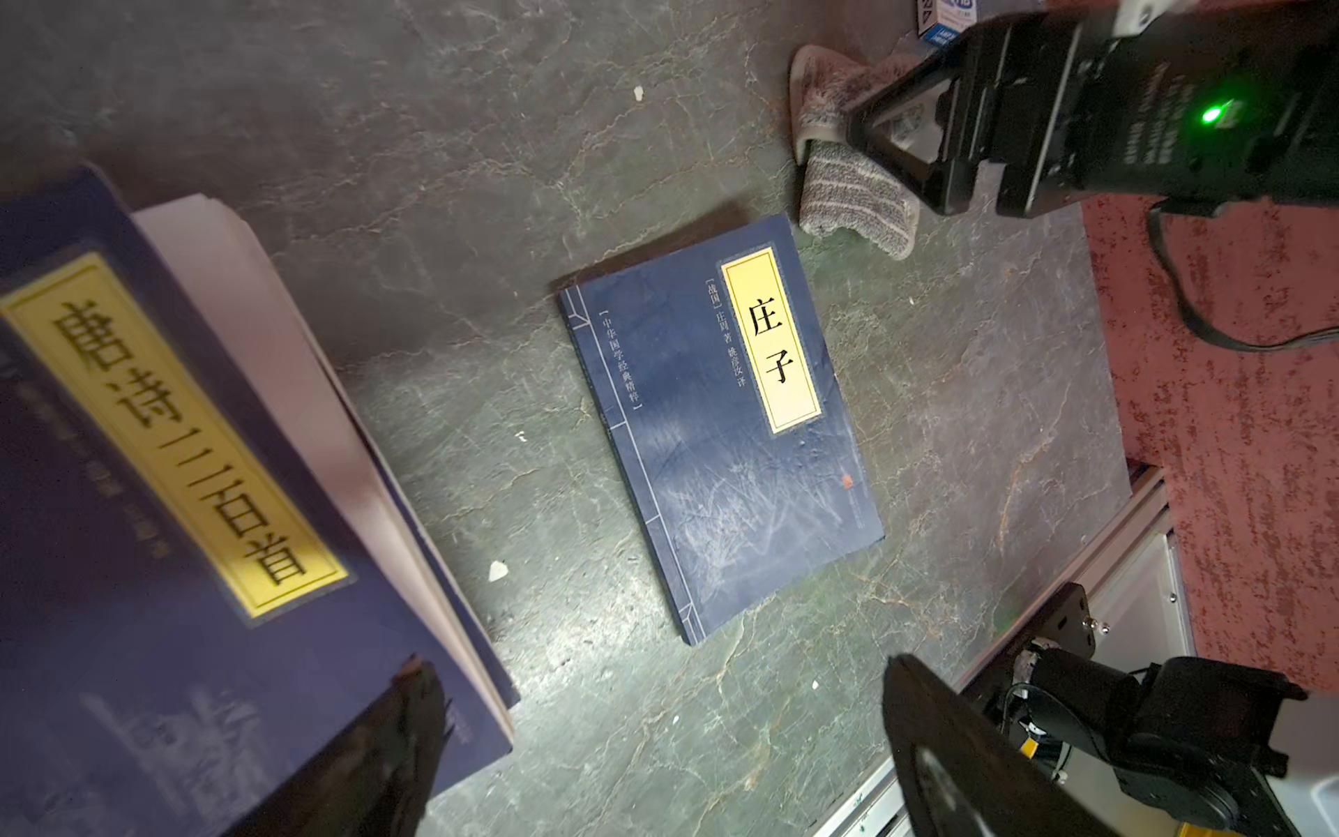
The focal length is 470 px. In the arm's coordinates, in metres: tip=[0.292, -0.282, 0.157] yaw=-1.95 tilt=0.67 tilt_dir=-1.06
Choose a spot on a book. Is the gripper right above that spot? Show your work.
Book: pixel (694, 329)
Spot straight below the gripper: (529, 539)
Offset right in the picture ~ 0.084 m
Offset up in the picture ~ 0.099 m
Picture right, in the arm's axes = (cos(yaw), sin(yaw)) = (cos(-1.95), sin(-1.95)) = (-0.370, -0.929)
Picture up, in the arm's axes = (-sin(yaw), cos(yaw)) = (0.929, -0.370)
Move = offset right * picture right + offset up * picture up = 0.084 * (-0.370, -0.929) + 0.099 * (0.929, -0.370) = (0.061, -0.115) m
Goal = tip + move = (0.292, -0.282) + (0.061, -0.115) = (0.353, -0.397) m
Distance to move = sqrt(0.061**2 + (-0.115)**2) = 0.130 m
Lined up (within 0.02 m)? 0.130 >= 0.02, so no
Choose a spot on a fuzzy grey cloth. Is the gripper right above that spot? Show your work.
Fuzzy grey cloth: pixel (853, 196)
Spot straight below the gripper: (529, 539)
Offset right in the picture ~ 0.180 m
Offset up in the picture ~ 0.178 m
Picture right, in the arm's axes = (cos(yaw), sin(yaw)) = (cos(-1.95), sin(-1.95)) = (-0.370, -0.929)
Picture up, in the arm's axes = (-sin(yaw), cos(yaw)) = (0.929, -0.370)
Move = offset right * picture right + offset up * picture up = 0.180 * (-0.370, -0.929) + 0.178 * (0.929, -0.370) = (0.099, -0.233) m
Goal = tip + move = (0.292, -0.282) + (0.099, -0.233) = (0.391, -0.515) m
Distance to move = sqrt(0.099**2 + (-0.233)**2) = 0.253 m
Lined up (within 0.02 m)? 0.253 >= 0.02, so no
